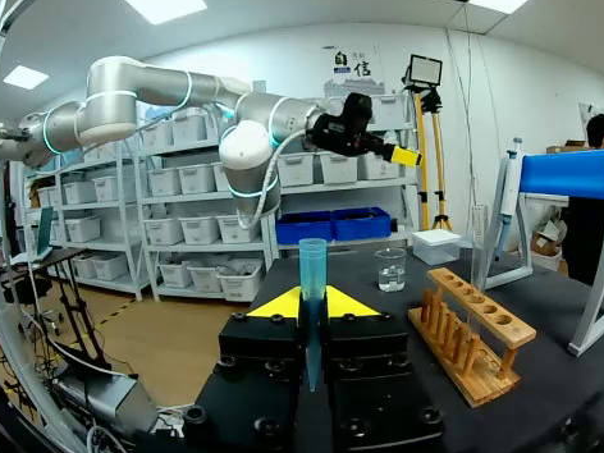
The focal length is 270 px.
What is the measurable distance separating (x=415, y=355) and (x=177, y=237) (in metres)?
2.245

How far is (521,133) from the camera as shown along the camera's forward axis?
224.2 cm

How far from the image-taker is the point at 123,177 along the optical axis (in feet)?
7.247

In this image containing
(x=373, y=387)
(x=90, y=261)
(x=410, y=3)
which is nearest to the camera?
(x=373, y=387)

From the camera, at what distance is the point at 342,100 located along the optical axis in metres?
1.858

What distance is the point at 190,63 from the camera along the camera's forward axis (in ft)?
7.769

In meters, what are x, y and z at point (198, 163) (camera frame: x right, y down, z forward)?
(-1.002, -0.588, 2.425)

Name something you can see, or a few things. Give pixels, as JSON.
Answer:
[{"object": "beaker", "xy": [389, 266]}]

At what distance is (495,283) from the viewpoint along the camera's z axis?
0.453 meters

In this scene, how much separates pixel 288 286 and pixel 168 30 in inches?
110.09

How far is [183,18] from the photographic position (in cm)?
181.2

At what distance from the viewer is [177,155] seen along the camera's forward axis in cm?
231.2

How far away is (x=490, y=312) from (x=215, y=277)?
207.7 cm

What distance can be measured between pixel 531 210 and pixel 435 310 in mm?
3086

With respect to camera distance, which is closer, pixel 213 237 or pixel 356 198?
pixel 213 237

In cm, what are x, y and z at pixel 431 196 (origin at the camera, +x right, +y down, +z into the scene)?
(124.0, -26.4, 236.2)

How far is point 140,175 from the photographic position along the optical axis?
2114mm

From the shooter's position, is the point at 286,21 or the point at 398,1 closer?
the point at 398,1
